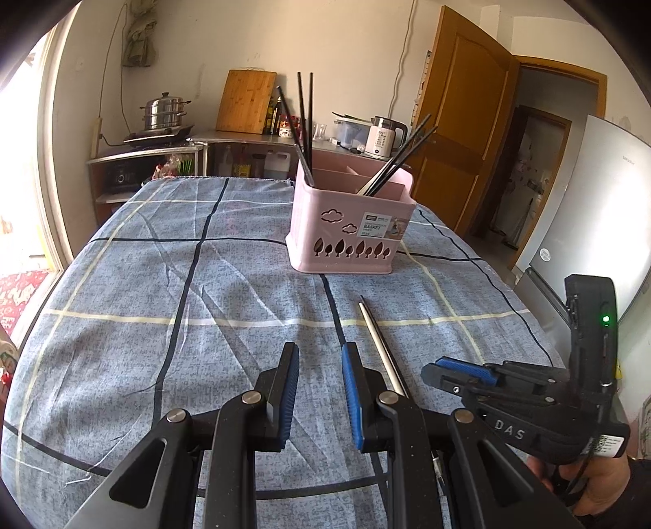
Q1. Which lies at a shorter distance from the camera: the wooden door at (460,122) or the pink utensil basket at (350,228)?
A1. the pink utensil basket

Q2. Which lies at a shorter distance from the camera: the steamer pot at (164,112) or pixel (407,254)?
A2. pixel (407,254)

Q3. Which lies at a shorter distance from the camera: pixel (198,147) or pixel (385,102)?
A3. pixel (198,147)

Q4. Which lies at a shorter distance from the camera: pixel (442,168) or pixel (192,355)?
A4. pixel (192,355)

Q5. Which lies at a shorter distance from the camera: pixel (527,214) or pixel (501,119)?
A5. pixel (501,119)

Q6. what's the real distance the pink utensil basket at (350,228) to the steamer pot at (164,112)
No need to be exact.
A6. roughly 54 inches

